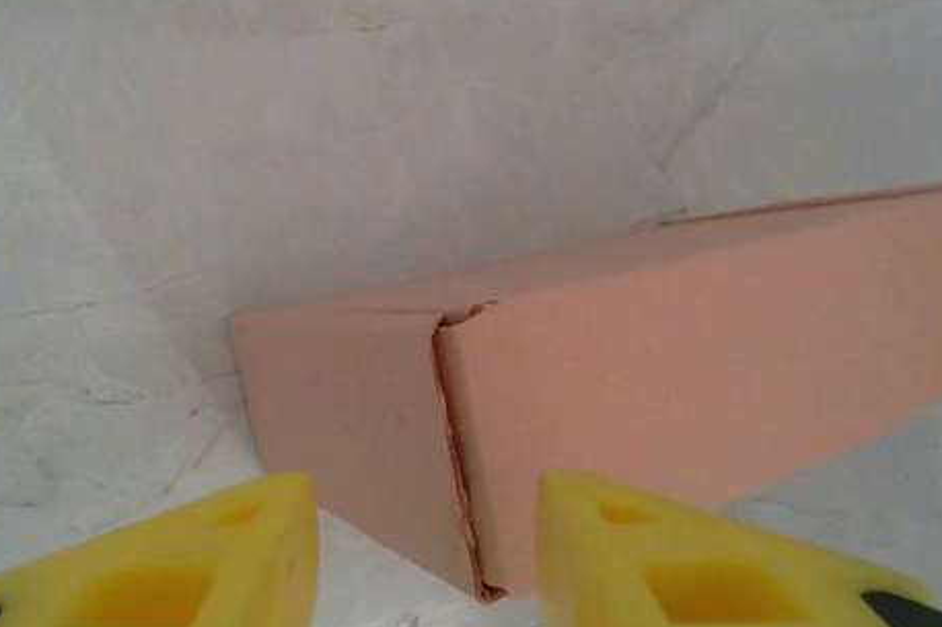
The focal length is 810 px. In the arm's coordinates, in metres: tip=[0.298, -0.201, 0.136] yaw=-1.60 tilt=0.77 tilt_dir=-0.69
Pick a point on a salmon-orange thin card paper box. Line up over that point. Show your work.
Salmon-orange thin card paper box: pixel (690, 360)
Going straight down, the gripper lands at: (178, 411)
Gap right in the picture ≈ 0.062 m
Gap up in the picture ≈ 0.015 m
Picture right, in the arm's axes = (cos(yaw), sin(yaw)) = (cos(-1.60), sin(-1.60)) = (-0.029, -1.000)
Picture up, in the arm's axes = (-sin(yaw), cos(yaw)) = (1.000, -0.029)
Move = gap right * picture right + gap up * picture up = 0.062 * (-0.029, -1.000) + 0.015 * (1.000, -0.029) = (0.013, -0.062) m
New position = tip + move = (0.298, -0.201) + (0.013, -0.062) = (0.311, -0.263) m
Distance to move = sqrt(0.013^2 + (-0.062)^2) = 0.063 m
Lined up before moving (within 0.02 m)? 0.063 >= 0.02, so no
